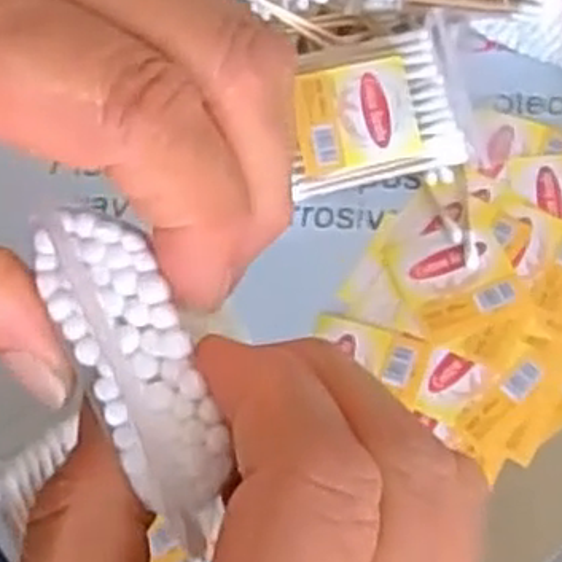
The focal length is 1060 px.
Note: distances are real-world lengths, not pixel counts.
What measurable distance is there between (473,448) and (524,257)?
0.073 m

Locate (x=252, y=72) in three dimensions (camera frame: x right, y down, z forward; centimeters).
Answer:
(-0.5, -3.5, 17.9)

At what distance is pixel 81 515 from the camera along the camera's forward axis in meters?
0.188

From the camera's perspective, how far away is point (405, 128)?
0.383 meters

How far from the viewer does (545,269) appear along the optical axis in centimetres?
37.2

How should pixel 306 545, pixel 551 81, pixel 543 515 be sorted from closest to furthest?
pixel 306 545
pixel 543 515
pixel 551 81

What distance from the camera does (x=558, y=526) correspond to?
1.099 ft

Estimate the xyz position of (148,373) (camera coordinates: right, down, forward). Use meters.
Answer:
(-0.023, 0.016, 0.189)

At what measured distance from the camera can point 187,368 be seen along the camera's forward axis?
18.9 cm

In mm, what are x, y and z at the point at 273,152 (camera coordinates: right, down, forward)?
(-1, -23, 186)

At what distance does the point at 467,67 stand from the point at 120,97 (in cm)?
28.6

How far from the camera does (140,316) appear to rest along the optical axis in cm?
18.9

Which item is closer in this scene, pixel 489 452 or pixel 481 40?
pixel 489 452

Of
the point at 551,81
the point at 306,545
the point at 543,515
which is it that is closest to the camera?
the point at 306,545

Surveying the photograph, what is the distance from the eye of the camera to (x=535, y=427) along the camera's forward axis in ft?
1.145

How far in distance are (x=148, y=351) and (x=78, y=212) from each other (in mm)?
27

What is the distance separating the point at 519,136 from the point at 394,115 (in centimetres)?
5.3

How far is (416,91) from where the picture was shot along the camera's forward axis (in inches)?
15.19

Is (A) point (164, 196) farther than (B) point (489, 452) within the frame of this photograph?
No

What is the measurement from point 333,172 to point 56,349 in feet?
0.664

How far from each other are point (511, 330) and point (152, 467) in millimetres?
203

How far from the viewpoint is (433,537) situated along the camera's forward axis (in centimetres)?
17.5
